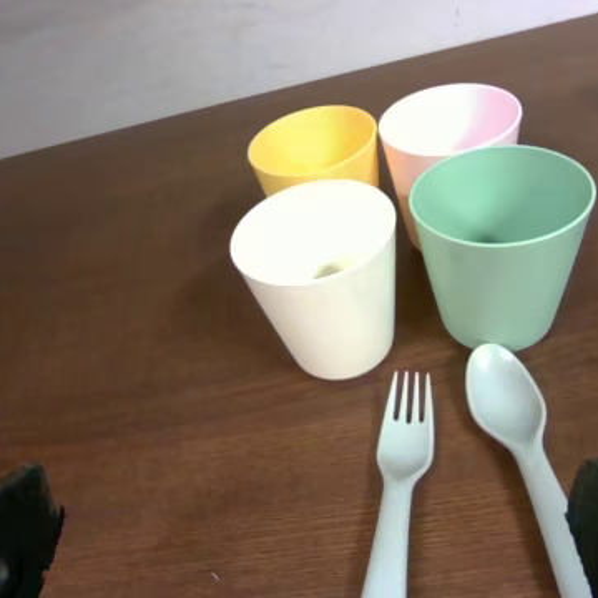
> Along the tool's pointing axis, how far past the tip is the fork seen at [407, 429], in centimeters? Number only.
13.1
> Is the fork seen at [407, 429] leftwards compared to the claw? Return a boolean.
false
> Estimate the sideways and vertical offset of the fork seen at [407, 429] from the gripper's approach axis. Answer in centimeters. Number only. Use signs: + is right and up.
[4.2, -9.4]
